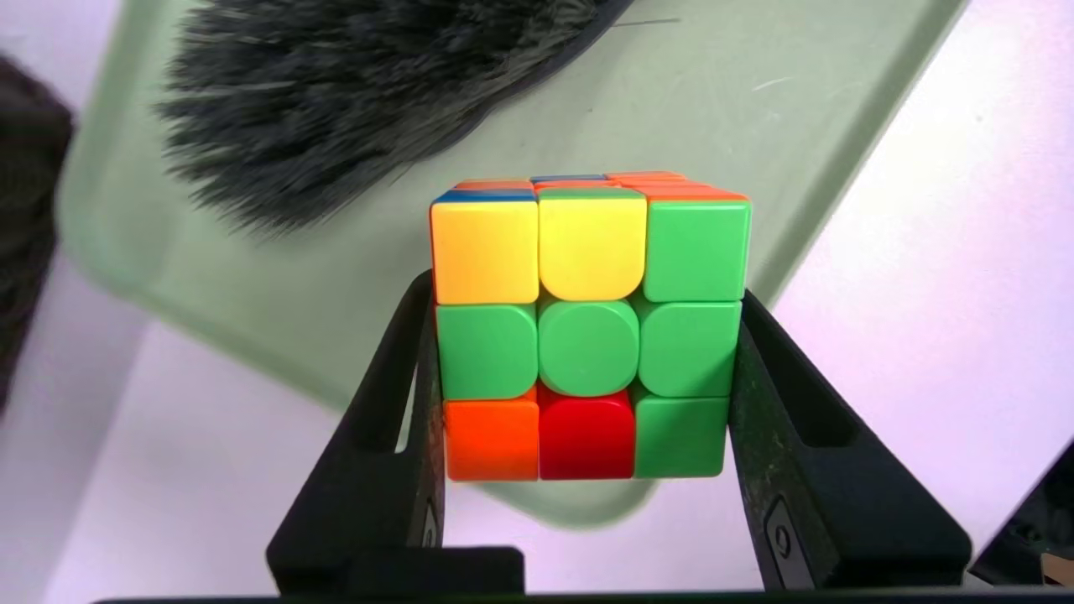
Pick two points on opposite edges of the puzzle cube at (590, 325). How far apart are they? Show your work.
Physical size ≈ 6.0 cm
Opposite edges: (436, 329), (739, 323)
Size in the image = √((739 − 436)² + (329 − 323)²) = 303 px
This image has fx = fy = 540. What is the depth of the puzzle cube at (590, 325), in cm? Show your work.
Depth = focal length × physical size ÷ size in the image = 540 × 6.0 ÷ 303 = 10.7 cm
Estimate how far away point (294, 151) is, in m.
0.152
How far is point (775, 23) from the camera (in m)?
0.196
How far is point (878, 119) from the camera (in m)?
0.199
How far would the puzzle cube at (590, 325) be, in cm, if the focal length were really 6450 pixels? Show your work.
Depth = focal length × physical size ÷ size in the image = 6450 × 6.0 ÷ 303 = 127.7 cm
